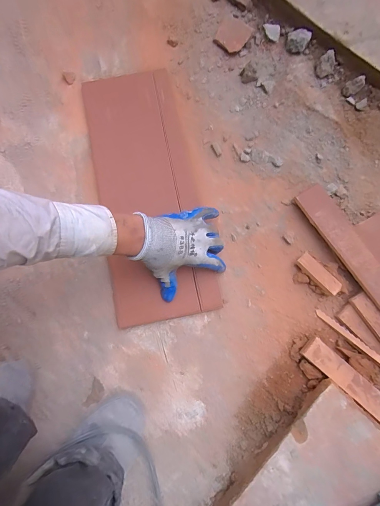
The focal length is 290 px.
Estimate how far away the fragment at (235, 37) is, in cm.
62.9
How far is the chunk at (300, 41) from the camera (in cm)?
60.7
